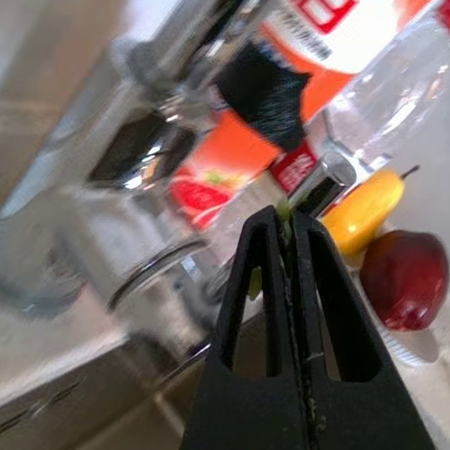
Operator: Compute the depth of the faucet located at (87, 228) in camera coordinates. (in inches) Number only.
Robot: 7
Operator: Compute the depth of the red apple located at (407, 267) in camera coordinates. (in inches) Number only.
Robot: 17
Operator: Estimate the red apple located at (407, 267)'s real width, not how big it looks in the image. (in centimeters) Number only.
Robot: 7
